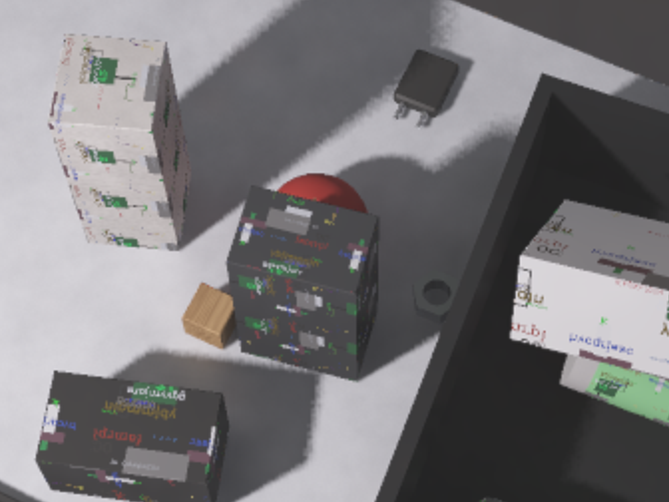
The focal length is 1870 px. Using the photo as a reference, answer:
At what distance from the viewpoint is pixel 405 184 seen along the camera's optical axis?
4.699ft

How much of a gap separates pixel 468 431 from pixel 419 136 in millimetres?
241

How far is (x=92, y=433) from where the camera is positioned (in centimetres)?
127.9

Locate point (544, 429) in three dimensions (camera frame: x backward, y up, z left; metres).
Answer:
(-1.350, -0.128, -0.150)

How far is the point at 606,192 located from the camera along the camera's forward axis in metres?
1.42

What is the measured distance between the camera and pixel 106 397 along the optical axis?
128.9 centimetres

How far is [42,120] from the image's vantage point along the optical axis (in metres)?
1.46

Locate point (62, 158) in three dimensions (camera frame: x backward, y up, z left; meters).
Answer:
(-1.282, 0.064, 0.187)

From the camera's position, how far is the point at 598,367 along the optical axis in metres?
1.26

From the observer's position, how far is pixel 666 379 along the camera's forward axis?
1259 mm

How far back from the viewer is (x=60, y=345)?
1.38 metres

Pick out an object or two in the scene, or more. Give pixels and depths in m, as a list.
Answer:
- box [134, 441]: 1.276 m
- block [210, 315]: 1.357 m
- charger [425, 84]: 1.451 m

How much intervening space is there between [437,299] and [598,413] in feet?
0.47
